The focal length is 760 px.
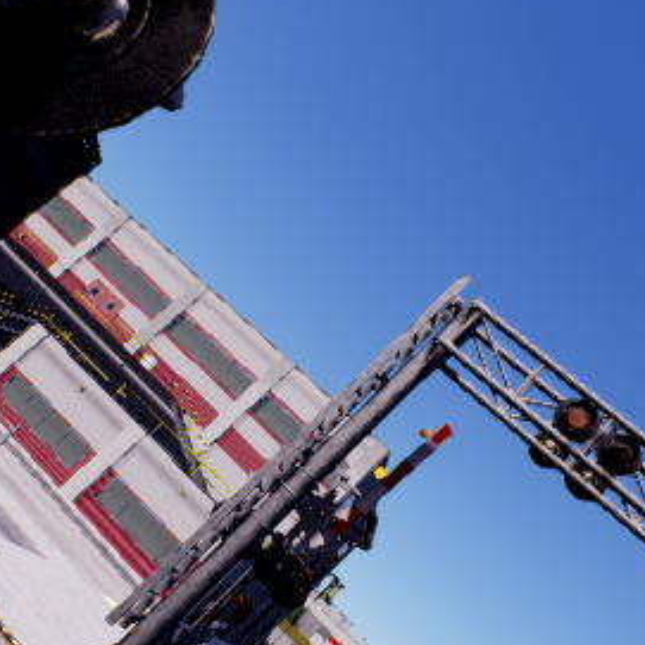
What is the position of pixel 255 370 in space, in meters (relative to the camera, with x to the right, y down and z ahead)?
(-4.33, 3.31, 47.93)

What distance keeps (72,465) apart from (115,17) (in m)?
38.0

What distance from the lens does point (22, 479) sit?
2901 centimetres

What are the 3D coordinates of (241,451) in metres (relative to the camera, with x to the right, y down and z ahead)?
(-5.02, 8.07, 45.51)

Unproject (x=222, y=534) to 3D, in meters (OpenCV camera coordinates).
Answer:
(-1.59, 3.38, 11.59)

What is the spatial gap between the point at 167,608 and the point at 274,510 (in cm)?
222

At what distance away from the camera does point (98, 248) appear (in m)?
52.3

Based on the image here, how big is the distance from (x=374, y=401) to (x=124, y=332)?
39.1 metres

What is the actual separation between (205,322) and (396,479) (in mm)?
37099

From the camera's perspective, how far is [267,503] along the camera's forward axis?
11919 mm

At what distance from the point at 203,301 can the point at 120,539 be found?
19.0 metres

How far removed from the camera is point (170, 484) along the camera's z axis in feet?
120

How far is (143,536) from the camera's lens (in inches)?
1396

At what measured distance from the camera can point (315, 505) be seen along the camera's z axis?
1263 centimetres

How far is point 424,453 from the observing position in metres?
13.8

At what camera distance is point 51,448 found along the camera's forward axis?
37511mm

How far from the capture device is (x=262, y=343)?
48.8m
